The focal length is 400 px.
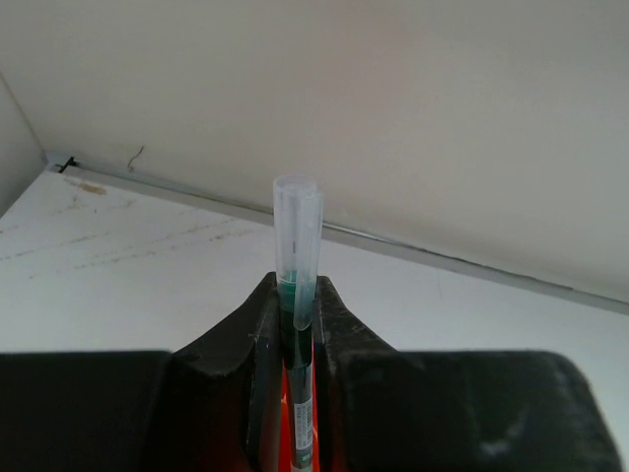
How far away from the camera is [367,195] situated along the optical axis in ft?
1.357

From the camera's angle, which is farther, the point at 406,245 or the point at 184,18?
the point at 406,245

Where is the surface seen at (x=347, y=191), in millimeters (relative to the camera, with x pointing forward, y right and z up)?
(414, 34, 46)

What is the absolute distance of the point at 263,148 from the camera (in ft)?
1.284

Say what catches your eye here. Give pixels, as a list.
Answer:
- clear cap [296, 228]

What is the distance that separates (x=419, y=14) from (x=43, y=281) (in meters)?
0.373

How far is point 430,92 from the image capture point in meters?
0.310

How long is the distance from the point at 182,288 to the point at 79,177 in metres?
0.187

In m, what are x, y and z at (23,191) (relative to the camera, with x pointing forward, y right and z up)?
(0.434, -0.320, 0.049)

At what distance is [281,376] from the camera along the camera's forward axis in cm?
12.6

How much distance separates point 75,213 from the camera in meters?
0.397

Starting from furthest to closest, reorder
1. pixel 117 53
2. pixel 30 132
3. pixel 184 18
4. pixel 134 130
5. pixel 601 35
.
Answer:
pixel 30 132, pixel 134 130, pixel 117 53, pixel 184 18, pixel 601 35

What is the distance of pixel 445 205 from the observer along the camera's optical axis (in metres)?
0.401

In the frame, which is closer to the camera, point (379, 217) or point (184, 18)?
point (184, 18)

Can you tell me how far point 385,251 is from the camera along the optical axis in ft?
1.432

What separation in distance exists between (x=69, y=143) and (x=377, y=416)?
51.2cm

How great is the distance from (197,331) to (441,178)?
0.263m

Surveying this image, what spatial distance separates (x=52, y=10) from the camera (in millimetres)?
319
